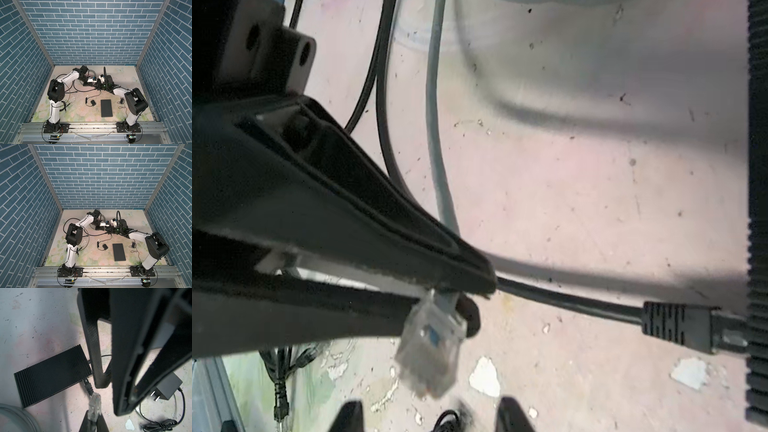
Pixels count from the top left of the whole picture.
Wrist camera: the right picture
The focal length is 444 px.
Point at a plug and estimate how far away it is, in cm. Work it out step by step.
Pixel: (429, 344)
Endpoints: (401, 335), (460, 350)
Apparent size = √((460 - 401)² + (350 - 335)²) = 61 px
Actual size ≈ 1.3 cm
Distance from the camera = focal length × actual size / apparent size = 444 × 1.3 / 61 = 9.5 cm
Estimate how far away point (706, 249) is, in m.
0.154
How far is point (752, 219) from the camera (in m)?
0.123
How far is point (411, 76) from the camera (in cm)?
31.8
